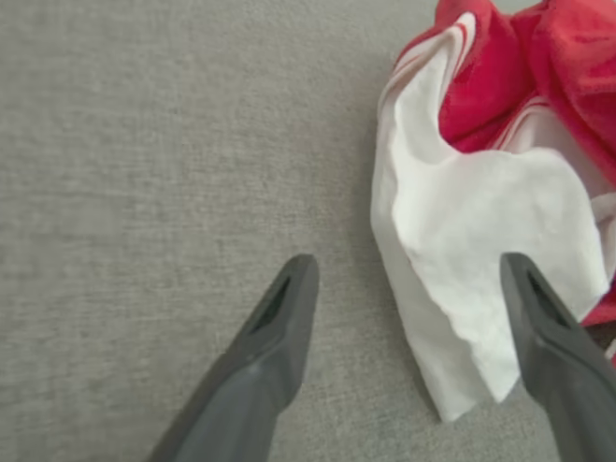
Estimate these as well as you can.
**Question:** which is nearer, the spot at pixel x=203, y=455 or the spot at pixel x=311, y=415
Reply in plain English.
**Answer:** It looks like the spot at pixel x=203, y=455 is nearer.

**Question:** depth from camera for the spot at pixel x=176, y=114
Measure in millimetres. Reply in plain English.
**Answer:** Depth: 163 millimetres.

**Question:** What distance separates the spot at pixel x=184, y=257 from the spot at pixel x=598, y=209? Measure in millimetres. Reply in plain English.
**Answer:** Looks like 127 millimetres.

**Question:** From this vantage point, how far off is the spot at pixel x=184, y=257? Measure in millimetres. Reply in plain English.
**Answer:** About 137 millimetres from the camera.

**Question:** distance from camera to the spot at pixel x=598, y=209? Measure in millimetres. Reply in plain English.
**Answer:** 132 millimetres, roughly.

